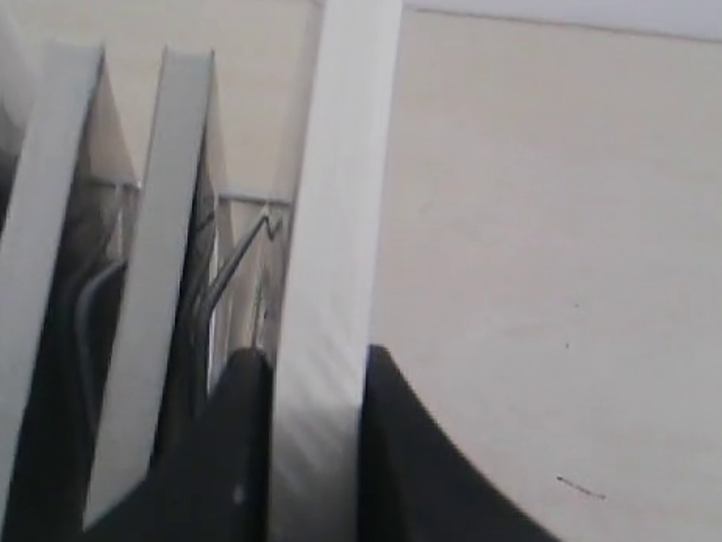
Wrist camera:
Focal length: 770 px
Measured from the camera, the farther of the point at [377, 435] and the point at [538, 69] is the point at [538, 69].
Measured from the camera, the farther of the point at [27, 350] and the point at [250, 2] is the point at [250, 2].
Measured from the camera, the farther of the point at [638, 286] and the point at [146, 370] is the point at [638, 286].
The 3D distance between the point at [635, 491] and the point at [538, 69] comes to 21 centimeters.
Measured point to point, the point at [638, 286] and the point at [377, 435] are 32 centimeters apart.
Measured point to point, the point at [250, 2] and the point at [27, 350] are 30 centimeters apart.
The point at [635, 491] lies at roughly 36 centimeters from the camera.
